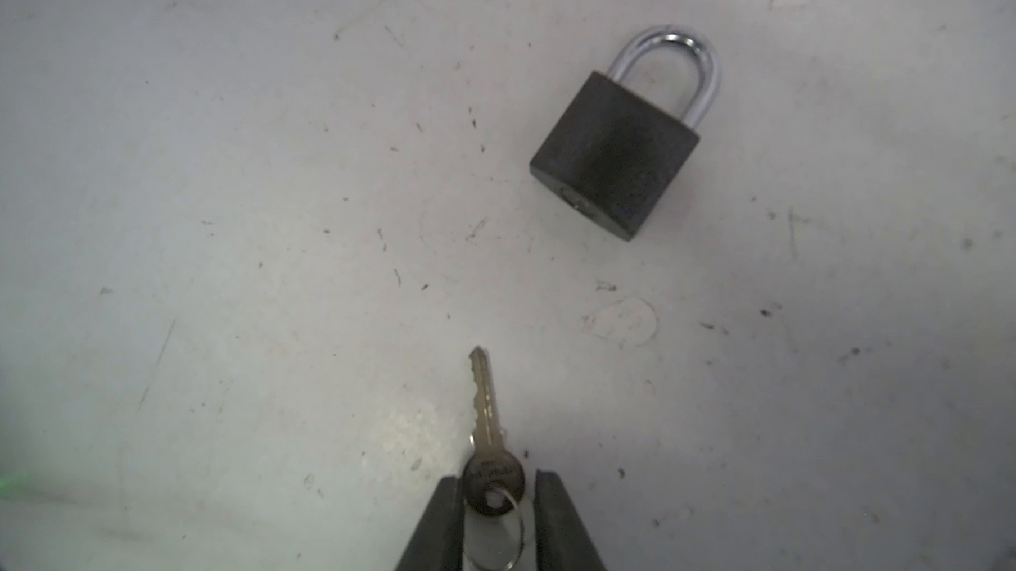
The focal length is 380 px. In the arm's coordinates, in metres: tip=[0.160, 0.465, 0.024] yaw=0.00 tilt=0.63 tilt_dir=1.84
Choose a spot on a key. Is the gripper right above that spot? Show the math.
Key: at (492, 470)
Where the gripper would land: (494, 489)
Offset right in the picture ≈ -0.001 m
Offset up in the picture ≈ 0.004 m
Picture right, in the arm's axes = (cos(yaw), sin(yaw)) = (cos(0.00), sin(0.00)) = (1.000, 0.000)
Picture up, in the arm's axes = (-sin(yaw), cos(yaw)) = (0.000, 1.000)
Move = offset right * picture right + offset up * picture up = -0.001 * (1.000, 0.000) + 0.004 * (0.000, 1.000) = (-0.001, 0.004) m
New position = tip + move = (0.160, 0.465) + (-0.001, 0.004) = (0.159, 0.469) m
Distance to move = sqrt((-0.001)^2 + 0.004^2) = 0.004 m
Lined up (within 0.02 m)? 0.004 < 0.02, so yes
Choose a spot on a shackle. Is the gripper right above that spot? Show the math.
Shackle: at (665, 34)
Where the gripper would land: (494, 489)
Offset right in the picture ≈ 0.048 m
Offset up in the picture ≈ 0.114 m
Picture right, in the arm's axes = (cos(yaw), sin(yaw)) = (cos(0.00), sin(0.00)) = (1.000, 0.000)
Picture up, in the arm's axes = (-sin(yaw), cos(yaw)) = (0.000, 1.000)
Move = offset right * picture right + offset up * picture up = 0.048 * (1.000, 0.000) + 0.114 * (0.000, 1.000) = (0.048, 0.114) m
New position = tip + move = (0.160, 0.465) + (0.048, 0.114) = (0.208, 0.579) m
Distance to move = sqrt(0.048^2 + 0.114^2) = 0.124 m
Lined up (within 0.02 m)? 0.124 >= 0.02, so no
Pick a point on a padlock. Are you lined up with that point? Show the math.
Padlock: at (616, 149)
Where the gripper would land: (494, 489)
Offset right in the picture ≈ 0.032 m
Offset up in the picture ≈ 0.079 m
Picture right, in the arm's axes = (cos(yaw), sin(yaw)) = (cos(0.00), sin(0.00)) = (1.000, 0.000)
Picture up, in the arm's axes = (-sin(yaw), cos(yaw)) = (0.000, 1.000)
Move = offset right * picture right + offset up * picture up = 0.032 * (1.000, 0.000) + 0.079 * (0.000, 1.000) = (0.032, 0.079) m
New position = tip + move = (0.160, 0.465) + (0.032, 0.079) = (0.192, 0.544) m
Distance to move = sqrt(0.032^2 + 0.079^2) = 0.085 m
Lined up (within 0.02 m)? 0.085 >= 0.02, so no
